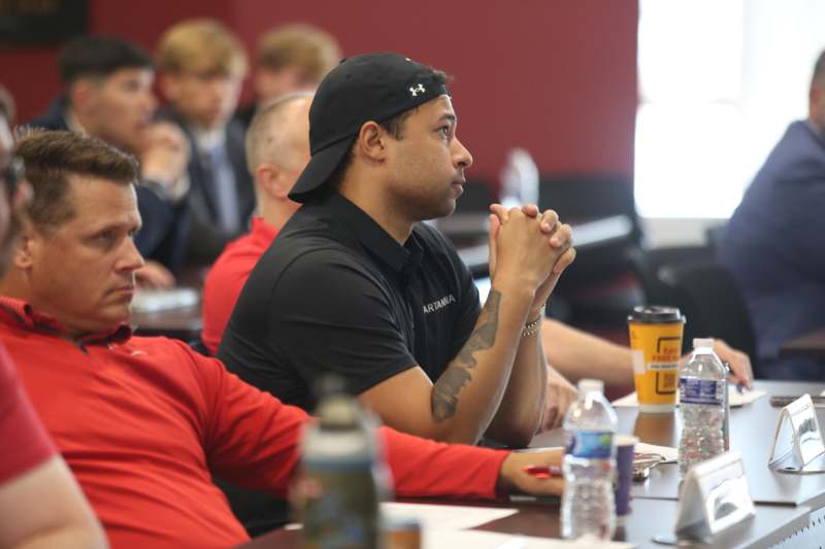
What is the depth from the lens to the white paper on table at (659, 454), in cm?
474.2
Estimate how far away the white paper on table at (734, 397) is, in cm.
589.5
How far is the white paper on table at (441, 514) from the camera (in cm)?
382.9
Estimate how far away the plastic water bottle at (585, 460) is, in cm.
358.2
